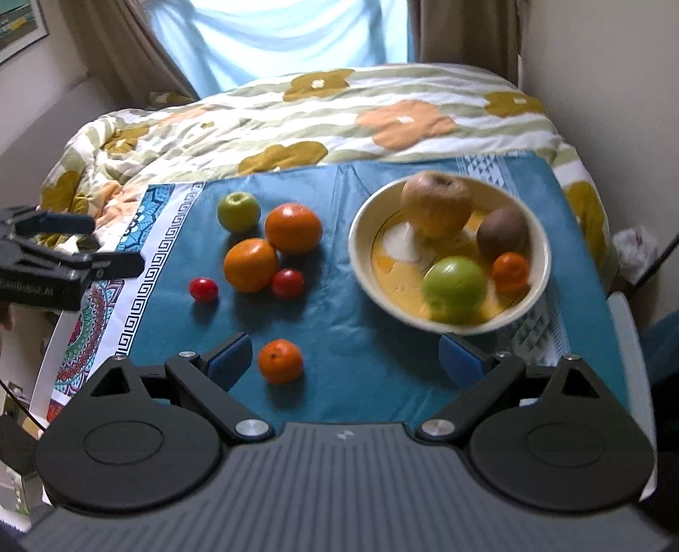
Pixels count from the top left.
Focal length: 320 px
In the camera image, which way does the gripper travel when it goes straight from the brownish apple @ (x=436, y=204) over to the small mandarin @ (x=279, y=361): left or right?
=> left
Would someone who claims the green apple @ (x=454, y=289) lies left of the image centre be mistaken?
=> yes
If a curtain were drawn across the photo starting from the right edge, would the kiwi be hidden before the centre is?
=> yes
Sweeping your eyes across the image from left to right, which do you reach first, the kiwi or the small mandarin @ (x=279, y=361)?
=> the small mandarin
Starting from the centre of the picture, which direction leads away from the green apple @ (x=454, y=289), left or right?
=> left
